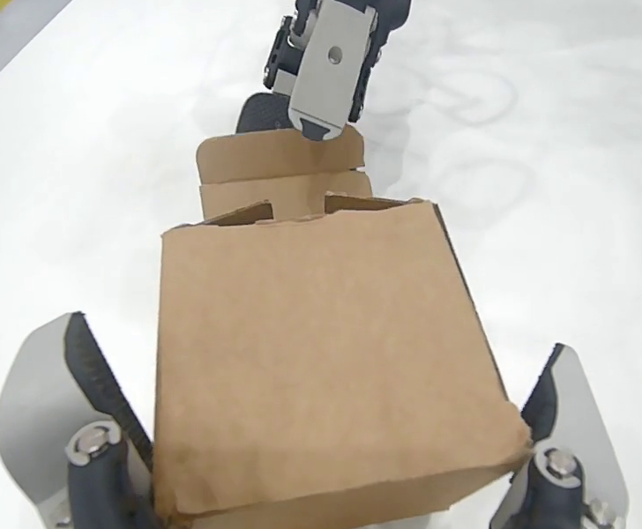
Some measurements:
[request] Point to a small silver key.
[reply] not found
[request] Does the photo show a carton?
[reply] yep
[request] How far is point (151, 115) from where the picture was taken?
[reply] 303 millimeters
